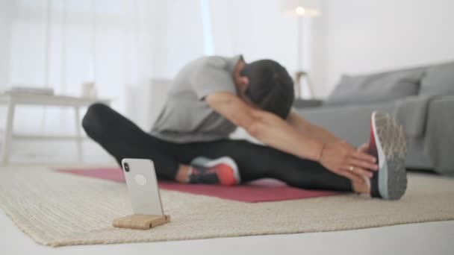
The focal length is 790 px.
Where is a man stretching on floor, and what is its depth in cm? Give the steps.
Pixel: (266, 120)
Edge pixels: (89, 109), (402, 160)
Span in the image = √((402 − 89)² + (160 − 109)²) = 317 px
Actual span ≈ 116.6 cm
Depth = focal length × actual span / span in the image = 790 × 116.6 / 317 = 290.6 cm
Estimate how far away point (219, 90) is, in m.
2.815
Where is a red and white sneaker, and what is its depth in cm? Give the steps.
Pixel: (387, 156)
Edge pixels: (384, 113), (390, 199)
Span in the image = √((390 − 384)² + (199 − 113)²) = 86 px
Actual span ≈ 28.1 cm
Depth = focal length × actual span / span in the image = 790 × 28.1 / 86 = 258.1 cm
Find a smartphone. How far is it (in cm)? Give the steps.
Pixel: (142, 186)
Edge pixels: (134, 159), (151, 214)
Span in the image = √((151 − 134)² + (214 − 159)²) = 58 px
Actual span ≈ 15.6 cm
Depth = focal length × actual span / span in the image = 790 × 15.6 / 58 = 212.5 cm
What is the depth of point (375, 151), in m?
2.599
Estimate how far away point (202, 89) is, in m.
2.859
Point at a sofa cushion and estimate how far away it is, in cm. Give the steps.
Pixel: (376, 87)
Edge pixels: (328, 98), (422, 77)
Span in the image = √((422 − 328)² + (98 − 77)²) = 96 px
Actual span ≈ 59.9 cm
Depth = focal length × actual span / span in the image = 790 × 59.9 / 96 = 492.9 cm
